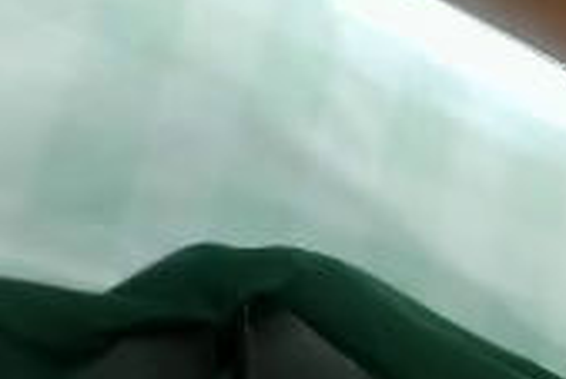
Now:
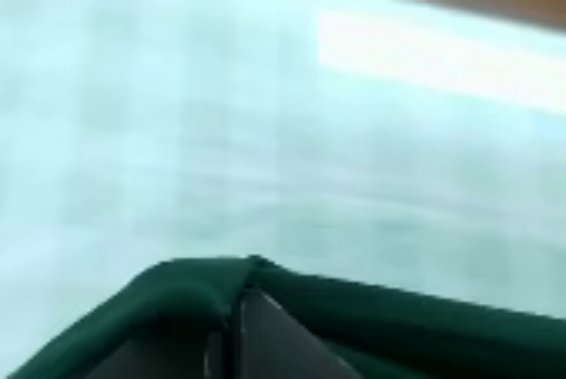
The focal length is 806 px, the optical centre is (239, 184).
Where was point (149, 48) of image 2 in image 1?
[160, 74]
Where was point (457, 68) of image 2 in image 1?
out of view
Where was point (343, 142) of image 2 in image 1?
[422, 296]
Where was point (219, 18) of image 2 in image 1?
[286, 45]
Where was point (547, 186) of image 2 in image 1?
out of view
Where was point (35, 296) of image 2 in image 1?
out of view
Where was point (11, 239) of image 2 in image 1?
out of view
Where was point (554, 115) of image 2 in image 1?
out of view
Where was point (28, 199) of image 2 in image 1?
out of view
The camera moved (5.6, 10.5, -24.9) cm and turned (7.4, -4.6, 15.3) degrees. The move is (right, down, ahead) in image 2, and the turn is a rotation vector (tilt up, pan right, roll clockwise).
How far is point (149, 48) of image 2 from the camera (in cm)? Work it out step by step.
Same point in image 1: (160, 74)
Lens distortion: small
With the camera's turn undone = (160, 74) rotated by (-7.4, 4.6, -15.3) degrees = (213, 194)
Disparity in y = 194 − 48 = 146 px
Pixels from centre = 194 − 184 = 10 px
Depth = (focal length × move down − pixels from centre × move ahead) ÷ disparity = (806 × 10.5 − 10 × (-24.9)) ÷ 146 = (8463 − (-249)) ÷ 146 = 8712 ÷ 146 = 59.7 cm
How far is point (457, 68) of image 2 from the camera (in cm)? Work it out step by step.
Same point in image 1: out of view, so can't triangulate
Depth by eye ≈ 67.6 cm
